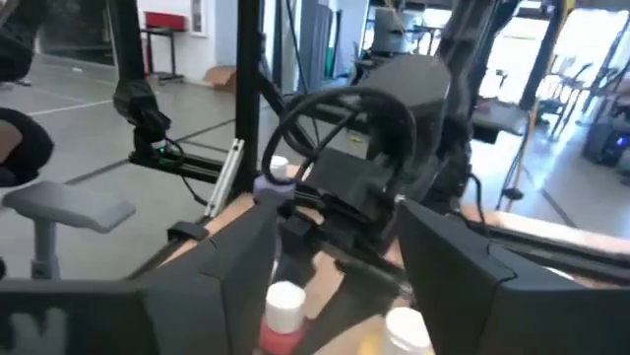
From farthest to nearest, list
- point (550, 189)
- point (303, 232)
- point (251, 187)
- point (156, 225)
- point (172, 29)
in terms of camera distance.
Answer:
point (172, 29) > point (550, 189) > point (156, 225) > point (251, 187) > point (303, 232)

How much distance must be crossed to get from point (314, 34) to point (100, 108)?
2.939m

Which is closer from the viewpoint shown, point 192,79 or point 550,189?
point 550,189

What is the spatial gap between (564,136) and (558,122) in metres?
0.311

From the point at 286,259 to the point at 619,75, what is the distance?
5532 mm

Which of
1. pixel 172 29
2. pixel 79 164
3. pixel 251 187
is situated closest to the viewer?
pixel 251 187

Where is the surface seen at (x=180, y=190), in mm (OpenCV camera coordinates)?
(-935, 84, 2264)

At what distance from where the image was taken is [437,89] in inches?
8.84

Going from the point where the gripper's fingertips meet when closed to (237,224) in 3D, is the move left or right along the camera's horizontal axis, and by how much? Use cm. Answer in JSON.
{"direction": "left", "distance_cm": 3.0}

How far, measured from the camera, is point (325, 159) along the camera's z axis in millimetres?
225

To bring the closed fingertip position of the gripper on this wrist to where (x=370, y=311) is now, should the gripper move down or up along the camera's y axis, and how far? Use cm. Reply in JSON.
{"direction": "down", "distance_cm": 7.7}

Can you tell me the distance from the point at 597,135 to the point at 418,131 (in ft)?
17.445

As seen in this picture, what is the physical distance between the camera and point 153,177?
7.823 ft

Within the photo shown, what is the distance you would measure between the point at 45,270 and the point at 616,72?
5.741 m

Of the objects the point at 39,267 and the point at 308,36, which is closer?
the point at 39,267

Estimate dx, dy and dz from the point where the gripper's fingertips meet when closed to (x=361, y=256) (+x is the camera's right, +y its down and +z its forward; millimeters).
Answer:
(27, 40, 133)

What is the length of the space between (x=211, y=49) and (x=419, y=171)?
17.858 feet

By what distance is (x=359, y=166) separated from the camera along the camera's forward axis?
21.2 centimetres

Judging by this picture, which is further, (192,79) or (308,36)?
(192,79)

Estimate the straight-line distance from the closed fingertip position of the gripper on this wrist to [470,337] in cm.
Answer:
5.0

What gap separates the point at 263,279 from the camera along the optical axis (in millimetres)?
87

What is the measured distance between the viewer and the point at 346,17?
174.06 inches

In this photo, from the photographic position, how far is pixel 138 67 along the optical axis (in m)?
0.630

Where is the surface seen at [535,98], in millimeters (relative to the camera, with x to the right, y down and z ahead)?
(775, -279, 1097)

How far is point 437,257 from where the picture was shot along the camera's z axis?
0.079m

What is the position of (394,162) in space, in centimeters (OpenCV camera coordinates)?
(6.5, -1.3, 25.5)

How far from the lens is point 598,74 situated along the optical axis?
4125mm
